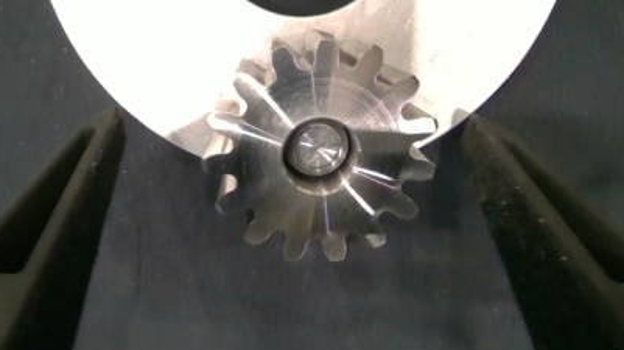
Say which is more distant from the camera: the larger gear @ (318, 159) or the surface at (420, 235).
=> surface at (420, 235)
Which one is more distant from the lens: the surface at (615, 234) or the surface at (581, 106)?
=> surface at (581, 106)
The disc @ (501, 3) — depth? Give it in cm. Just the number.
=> 14.0
